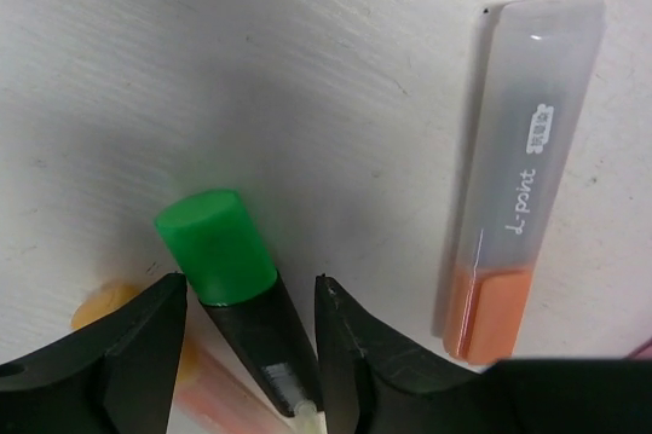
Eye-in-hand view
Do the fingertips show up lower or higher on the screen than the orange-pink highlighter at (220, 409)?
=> higher
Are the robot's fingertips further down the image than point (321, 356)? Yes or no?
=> no
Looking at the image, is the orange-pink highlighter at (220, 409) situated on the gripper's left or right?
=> left
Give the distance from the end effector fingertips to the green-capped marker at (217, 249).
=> 2.1cm
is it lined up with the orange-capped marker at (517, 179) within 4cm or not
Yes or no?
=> no
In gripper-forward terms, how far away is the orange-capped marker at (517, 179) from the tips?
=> 0.9cm
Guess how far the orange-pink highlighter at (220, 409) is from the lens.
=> 18.5cm
